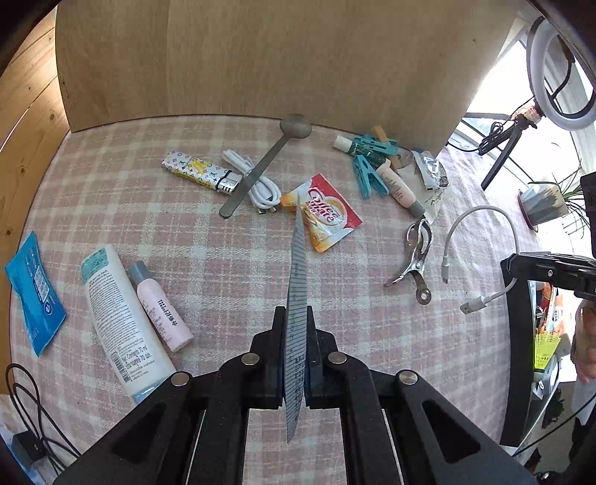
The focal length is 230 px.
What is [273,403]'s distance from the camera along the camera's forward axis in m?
0.066

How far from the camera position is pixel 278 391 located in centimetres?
6.9

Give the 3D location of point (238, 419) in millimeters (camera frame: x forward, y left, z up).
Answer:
(51, 17, -48)

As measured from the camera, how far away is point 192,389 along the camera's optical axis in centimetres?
6.5

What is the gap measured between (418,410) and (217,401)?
62 millimetres

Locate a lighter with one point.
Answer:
[197,172]

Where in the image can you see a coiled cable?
[266,192]

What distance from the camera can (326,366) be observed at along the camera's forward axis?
0.077m

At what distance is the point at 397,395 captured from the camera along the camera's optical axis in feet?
0.203

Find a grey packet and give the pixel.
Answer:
[298,280]

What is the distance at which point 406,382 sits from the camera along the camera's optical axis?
0.208 ft

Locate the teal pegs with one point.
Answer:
(369, 175)

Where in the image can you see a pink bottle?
[158,306]

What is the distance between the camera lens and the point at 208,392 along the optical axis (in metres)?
0.067

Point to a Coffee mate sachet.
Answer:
(324, 213)

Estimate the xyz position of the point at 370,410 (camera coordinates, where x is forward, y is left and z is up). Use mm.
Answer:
(52, -21, -46)

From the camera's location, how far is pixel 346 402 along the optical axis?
0.190 ft

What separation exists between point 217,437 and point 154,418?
26mm
